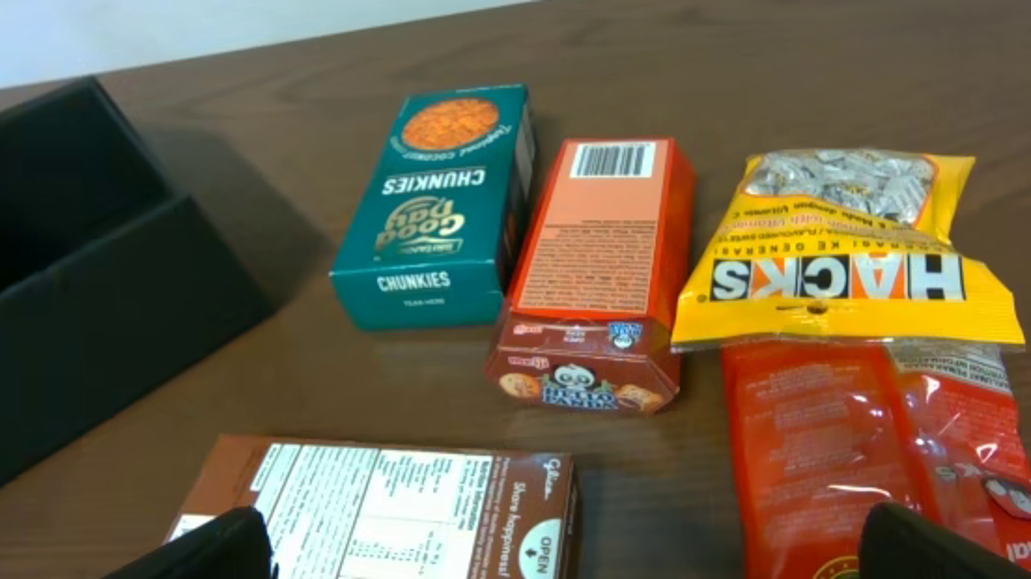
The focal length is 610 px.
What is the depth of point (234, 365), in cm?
30.7
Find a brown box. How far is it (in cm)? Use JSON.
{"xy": [583, 355], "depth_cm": 23.2}
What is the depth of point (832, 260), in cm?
23.4
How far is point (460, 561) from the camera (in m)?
0.202
